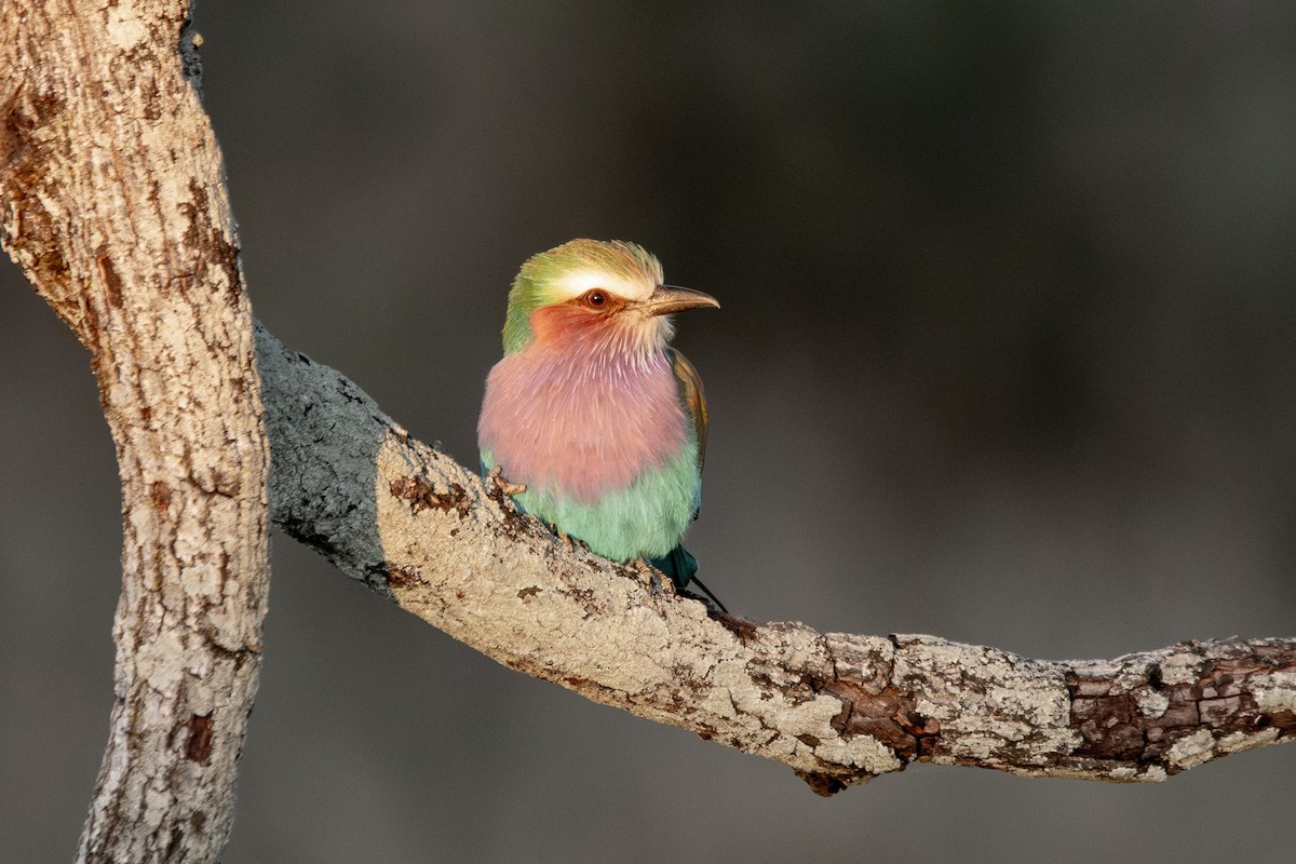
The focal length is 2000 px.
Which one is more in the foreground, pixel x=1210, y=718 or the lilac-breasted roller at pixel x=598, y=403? Pixel x=1210, y=718, I think.
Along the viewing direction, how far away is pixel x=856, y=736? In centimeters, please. Somewhere near 67.3 centimeters.
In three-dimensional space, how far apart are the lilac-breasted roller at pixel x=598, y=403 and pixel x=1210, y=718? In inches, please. It's about 9.9 inches.
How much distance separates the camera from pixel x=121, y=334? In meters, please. Pixel x=121, y=334 sits about 0.536 meters away.
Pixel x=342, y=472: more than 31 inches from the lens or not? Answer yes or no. No
